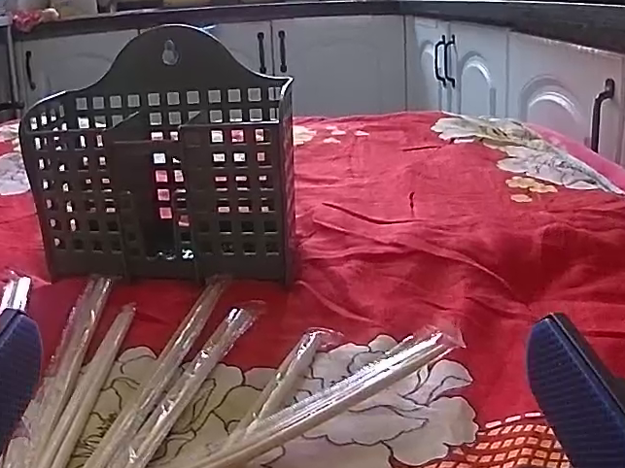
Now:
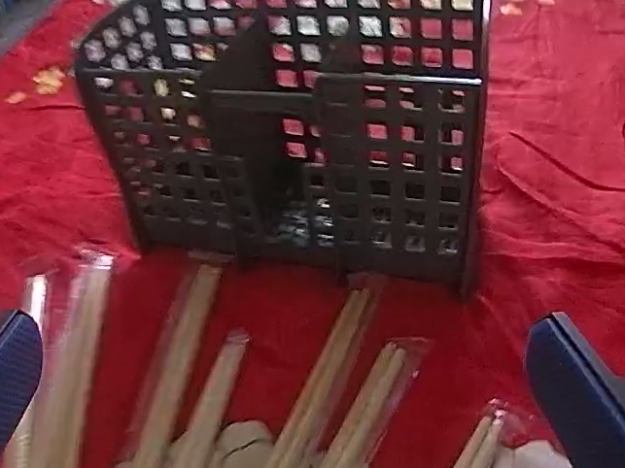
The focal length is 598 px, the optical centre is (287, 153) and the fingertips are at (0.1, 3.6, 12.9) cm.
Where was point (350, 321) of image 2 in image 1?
[207, 297]
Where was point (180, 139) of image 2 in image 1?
[90, 181]
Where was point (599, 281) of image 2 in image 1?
[384, 263]
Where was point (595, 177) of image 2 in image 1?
[385, 219]
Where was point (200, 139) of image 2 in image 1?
[104, 179]
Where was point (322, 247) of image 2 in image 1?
[186, 259]
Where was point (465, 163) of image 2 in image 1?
[276, 180]
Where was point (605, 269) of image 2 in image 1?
[388, 257]
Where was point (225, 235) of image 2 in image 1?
[117, 260]
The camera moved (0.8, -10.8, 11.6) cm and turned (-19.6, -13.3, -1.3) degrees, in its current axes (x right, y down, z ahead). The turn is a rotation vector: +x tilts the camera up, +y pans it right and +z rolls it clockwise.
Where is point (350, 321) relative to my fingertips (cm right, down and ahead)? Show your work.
Same point in image 1: (207, 297)
Lens distortion: small
With the camera's turn undone = (207, 297) rotated by (19.6, 13.3, 1.3) degrees = (347, 88)
Disparity in y = 88 − 321 = -233 px
Pixels from centre = 88 − 153 = -65 px
Depth = (focal length × move down − pixels from centre × move ahead) ÷ disparity = (598 × (-10.8) − (-65) × 11.6) ÷ (-233) = (-6458.4 − (-754)) ÷ (-233) = -5704.4 ÷ (-233) = 24.5 cm
Right of the camera ≈ 2.7 cm
Down from the camera ≈ 7.1 cm
Offset = (right, down, depth) − fingertips = (2.7, 7.1, 24.5) − (0.1, 3.6, 12.9) = (2.6, 3.5, 11.6) cm
Between the fingers? no
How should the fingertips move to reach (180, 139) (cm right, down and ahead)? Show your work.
Same point in image 1: (90, 181)
Lens distortion: small
With the camera's turn undone = (90, 181) rotated by (19.6, 13.3, 1.3) degrees = (233, -29)
Disparity in y = -29 − 139 = -168 px
Pixels from centre = -29 − 153 = -182 px
Depth = (focal length × move down − pixels from centre × move ahead) ÷ disparity = (598 × (-10.8) − (-182) × 11.6) ÷ (-168) = (-6458.4 − (-2111.2)) ÷ (-168) = -4347.2 ÷ (-168) = 25.9 cm
Right of the camera = (x − centre x) × depth ÷ focal length = (180 − 287) × 25.9 ÷ 598 = -4.6 cm
Down from the camera = (y − centre y) × depth ÷ focal length = (139 − 153) × 25.9 ÷ 598 = -0.6 cm
Offset = (right, down, depth) − fingertips = (-4.6, -0.6, 25.9) − (0.1, 3.6, 12.9) = (-4.7, -4.2, 13.0) cm
Between the fingers? no
